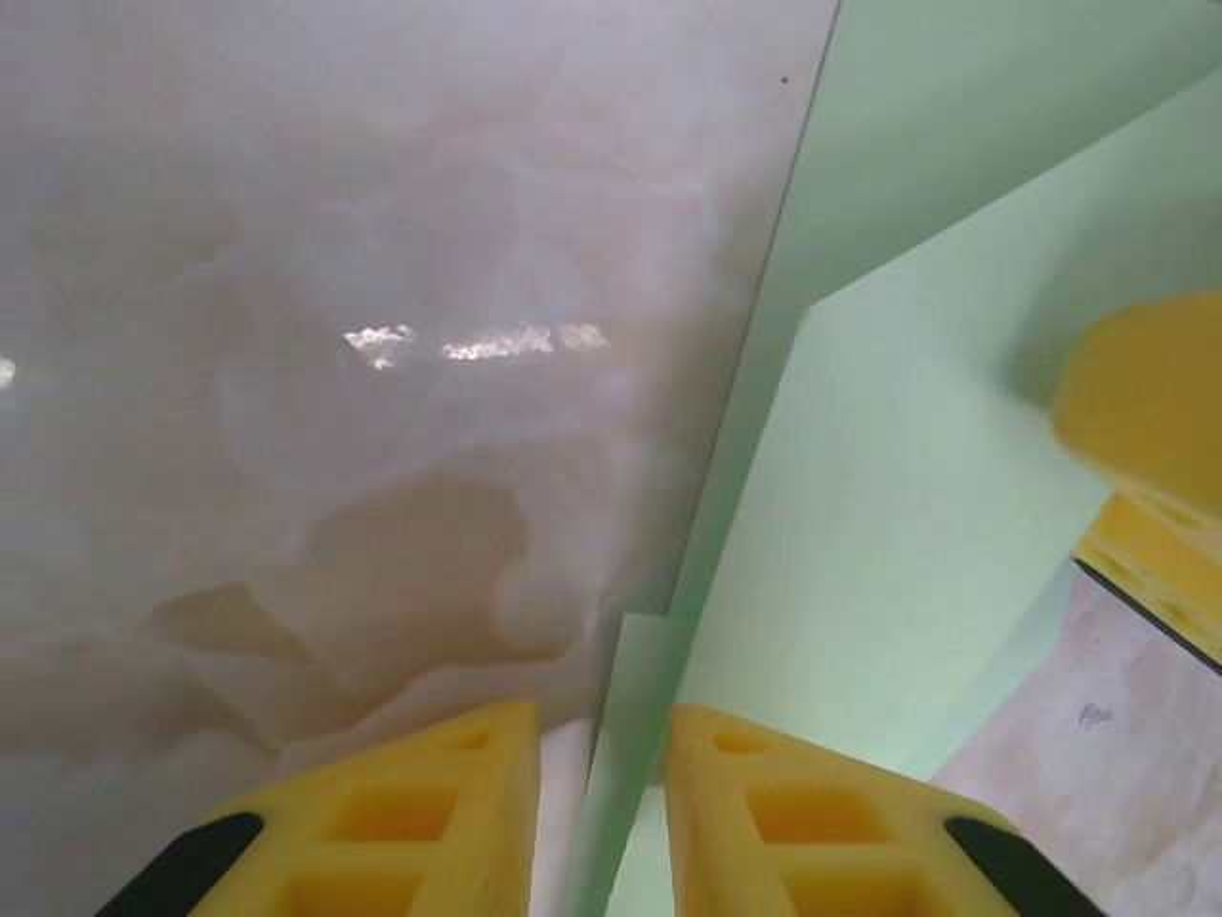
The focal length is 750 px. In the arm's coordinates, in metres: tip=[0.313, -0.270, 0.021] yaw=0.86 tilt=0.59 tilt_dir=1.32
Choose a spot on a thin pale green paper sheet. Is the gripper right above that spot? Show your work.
Thin pale green paper sheet: at (913, 505)
Where the gripper would land: (577, 713)
Gap right in the picture ≈ 0.038 m
Gap up in the picture ≈ 0.028 m
Picture right, in the arm's axes = (cos(yaw), sin(yaw)) = (cos(0.86), sin(0.86)) = (0.652, 0.758)
Picture up, in the arm's axes = (-sin(yaw), cos(yaw)) = (-0.758, 0.652)
Move = gap right × picture right + gap up × picture up = 0.038 × (0.652, 0.758) + 0.028 × (-0.758, 0.652) = (0.004, 0.047) m
Target = tip + move = (0.313, -0.270) + (0.004, 0.047) = (0.317, -0.223) m
Length of the move = √(0.004² + 0.047²) = 0.047 m
Lined up (within 0.02 m)? 0.047 ≥ 0.02, so no
